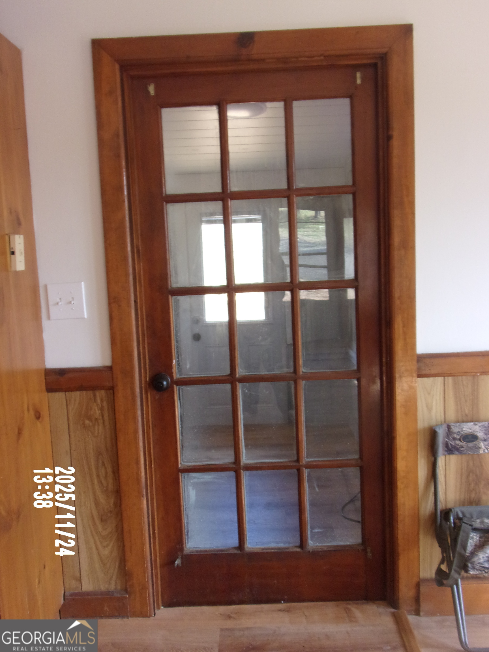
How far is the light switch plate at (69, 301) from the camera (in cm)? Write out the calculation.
Edge pixels: (48, 301), (85, 301)
Real span ~ 13.4 cm
Apparent span = 85 - 48 = 37 px
Focal length ~ 620 px
Distance = focal length * real span / apparent span = 620 * 13.4 / 37 = 224.5 cm
